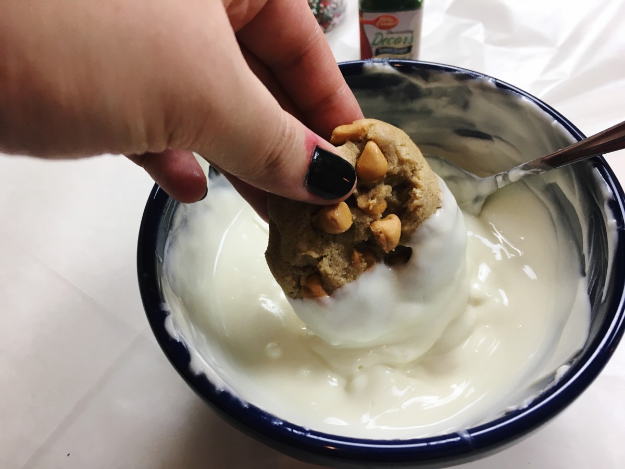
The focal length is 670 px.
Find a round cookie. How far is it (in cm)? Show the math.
Location: (357, 219)
Opposite edges: (281, 286), (417, 149)
Size in the image = √((417 − 281)² + (286 − 149)²) = 193 px
Actual size ≈ 5.3 cm
Depth = focal length × actual size ÷ size in the image = 670 × 5.3 ÷ 193 = 18.4 cm
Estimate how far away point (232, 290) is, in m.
0.220
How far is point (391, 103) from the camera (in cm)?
23.4
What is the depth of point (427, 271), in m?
0.191
